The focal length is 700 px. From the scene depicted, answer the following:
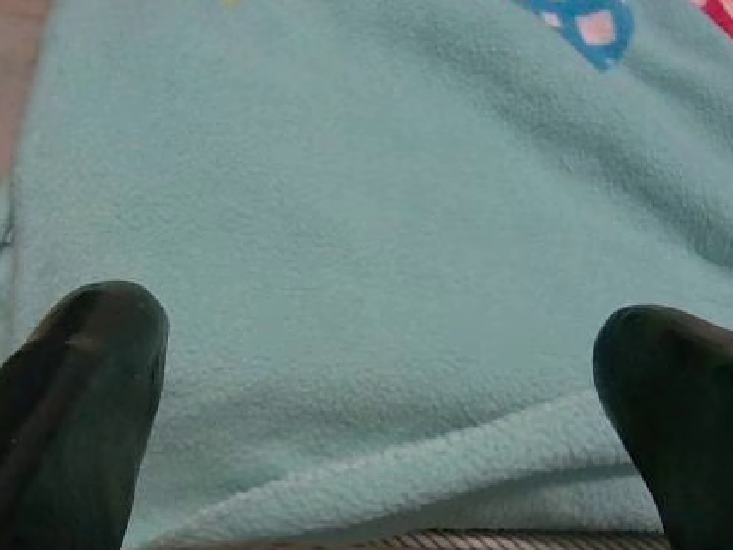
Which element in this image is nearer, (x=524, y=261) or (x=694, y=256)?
(x=524, y=261)

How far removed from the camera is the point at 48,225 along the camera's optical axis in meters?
0.213

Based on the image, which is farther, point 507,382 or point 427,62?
point 427,62

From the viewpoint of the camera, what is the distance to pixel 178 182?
233 millimetres

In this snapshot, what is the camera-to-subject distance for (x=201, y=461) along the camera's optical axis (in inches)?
7.78

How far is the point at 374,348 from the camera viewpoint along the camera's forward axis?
0.218 meters

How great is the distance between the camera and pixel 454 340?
225 mm

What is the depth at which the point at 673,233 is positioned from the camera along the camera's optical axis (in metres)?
0.282

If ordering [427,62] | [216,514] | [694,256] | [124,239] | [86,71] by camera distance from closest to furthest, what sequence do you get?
[216,514]
[124,239]
[86,71]
[694,256]
[427,62]

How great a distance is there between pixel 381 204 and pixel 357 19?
98 mm

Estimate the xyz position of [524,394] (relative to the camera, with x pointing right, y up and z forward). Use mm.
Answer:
(50, -38, 219)

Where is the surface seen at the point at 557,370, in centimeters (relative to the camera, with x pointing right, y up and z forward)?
(6.1, -3.1, 22.6)

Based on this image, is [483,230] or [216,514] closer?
[216,514]

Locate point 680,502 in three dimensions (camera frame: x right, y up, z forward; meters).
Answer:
(0.037, -0.027, 0.084)

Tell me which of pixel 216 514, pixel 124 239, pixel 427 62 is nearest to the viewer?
pixel 216 514

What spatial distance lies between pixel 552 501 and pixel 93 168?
0.630 feet

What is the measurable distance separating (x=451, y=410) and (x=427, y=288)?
4.4 cm

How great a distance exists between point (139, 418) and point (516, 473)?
6.13 inches

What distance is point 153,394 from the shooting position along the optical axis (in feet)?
0.315

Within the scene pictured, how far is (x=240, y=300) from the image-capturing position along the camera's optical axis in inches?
8.57

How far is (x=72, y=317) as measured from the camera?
0.276 feet

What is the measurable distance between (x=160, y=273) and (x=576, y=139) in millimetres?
183

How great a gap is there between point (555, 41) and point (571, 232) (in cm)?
9.3
